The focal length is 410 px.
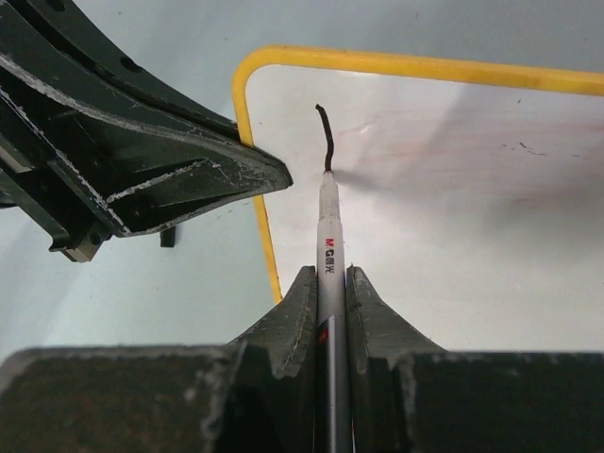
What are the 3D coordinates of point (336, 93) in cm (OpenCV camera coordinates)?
(1.3, -5.0, 15.1)

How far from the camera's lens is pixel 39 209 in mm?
175

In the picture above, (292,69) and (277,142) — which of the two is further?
(277,142)

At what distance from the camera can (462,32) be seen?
1.005ft

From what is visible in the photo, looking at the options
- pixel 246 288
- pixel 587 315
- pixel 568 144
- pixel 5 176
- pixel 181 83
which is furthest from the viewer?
pixel 181 83

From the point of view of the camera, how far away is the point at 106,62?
0.552 ft

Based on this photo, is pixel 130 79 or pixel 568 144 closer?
pixel 568 144

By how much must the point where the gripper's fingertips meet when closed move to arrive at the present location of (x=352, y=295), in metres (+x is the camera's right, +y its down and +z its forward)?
(0.002, 0.001, -0.040)

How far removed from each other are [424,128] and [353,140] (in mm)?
29

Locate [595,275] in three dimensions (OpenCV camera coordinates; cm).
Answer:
(13.1, 2.2, 17.0)

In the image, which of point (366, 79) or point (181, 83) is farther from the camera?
point (181, 83)

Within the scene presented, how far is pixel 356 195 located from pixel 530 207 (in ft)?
0.24

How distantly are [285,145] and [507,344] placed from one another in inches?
6.66

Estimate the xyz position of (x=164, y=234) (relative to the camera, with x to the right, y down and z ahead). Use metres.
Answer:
(-0.114, 0.007, 0.350)

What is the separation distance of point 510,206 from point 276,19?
0.28 meters

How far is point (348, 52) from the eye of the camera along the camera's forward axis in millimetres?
137

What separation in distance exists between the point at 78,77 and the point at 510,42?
0.29 metres

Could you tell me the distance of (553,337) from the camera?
0.21 metres

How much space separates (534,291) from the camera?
189mm

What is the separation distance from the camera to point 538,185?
0.15 m

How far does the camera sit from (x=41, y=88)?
0.15 metres

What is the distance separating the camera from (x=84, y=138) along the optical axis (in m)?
0.18

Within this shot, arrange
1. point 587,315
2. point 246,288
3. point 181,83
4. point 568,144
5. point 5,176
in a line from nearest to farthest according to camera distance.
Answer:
point 568,144, point 5,176, point 587,315, point 246,288, point 181,83

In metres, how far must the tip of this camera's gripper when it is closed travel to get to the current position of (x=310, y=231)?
0.06

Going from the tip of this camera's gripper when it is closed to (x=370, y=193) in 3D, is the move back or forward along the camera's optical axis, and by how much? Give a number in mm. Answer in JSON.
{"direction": "forward", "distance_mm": 32}

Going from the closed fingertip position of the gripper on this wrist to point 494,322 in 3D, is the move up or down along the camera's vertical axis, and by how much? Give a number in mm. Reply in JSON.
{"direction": "down", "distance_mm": 35}

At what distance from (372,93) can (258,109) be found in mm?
48
